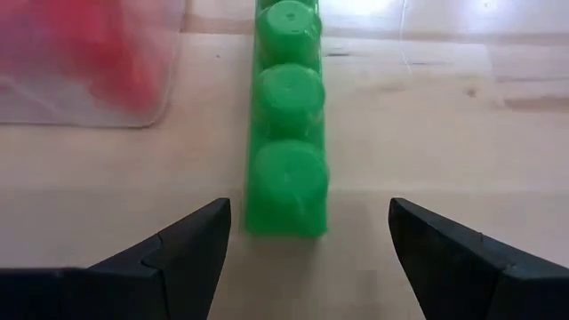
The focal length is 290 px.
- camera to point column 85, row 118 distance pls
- 12.6 cm
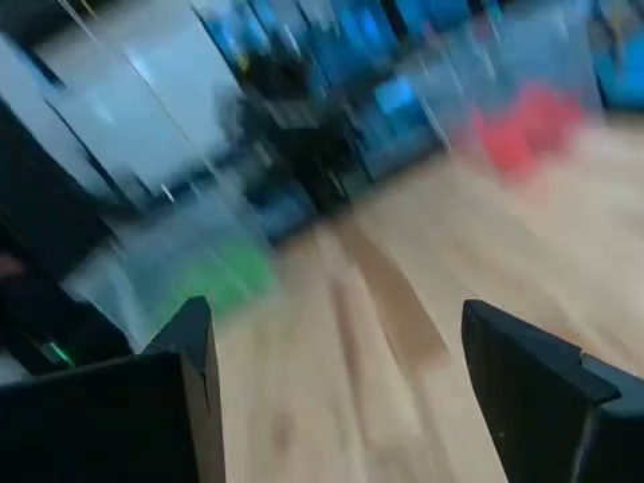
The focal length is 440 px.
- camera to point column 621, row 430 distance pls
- 5.2 cm
